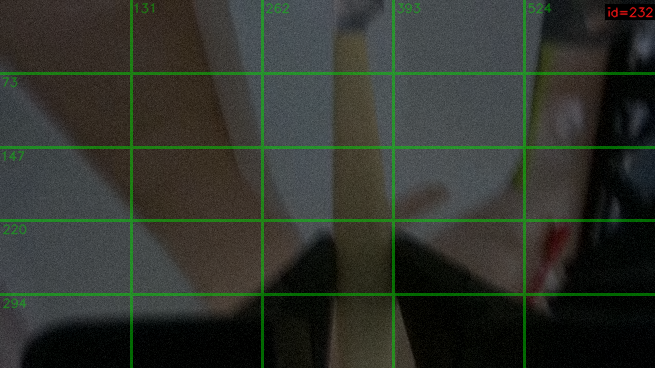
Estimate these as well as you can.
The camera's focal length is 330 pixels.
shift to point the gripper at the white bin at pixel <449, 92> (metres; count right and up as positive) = [0.06, 0.04]
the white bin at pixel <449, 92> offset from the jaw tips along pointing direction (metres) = 0.11
